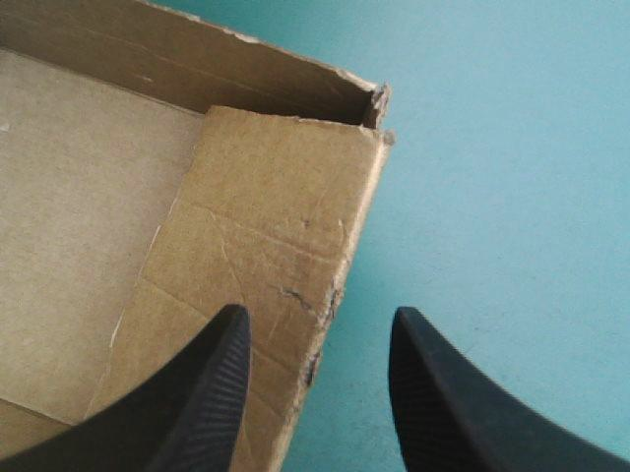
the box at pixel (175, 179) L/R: left
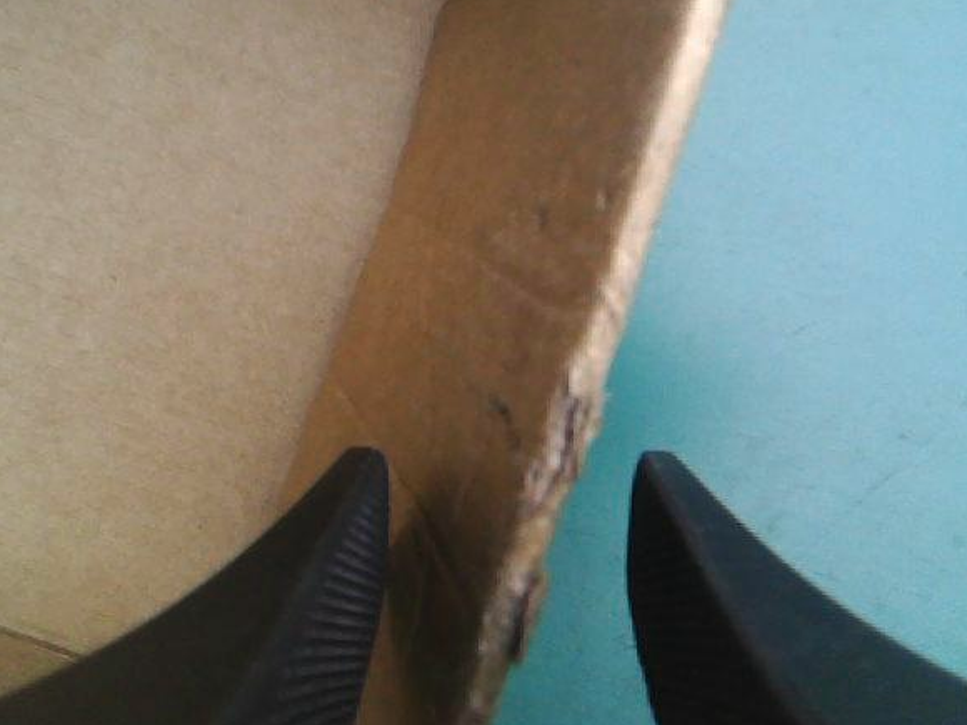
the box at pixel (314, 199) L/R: left
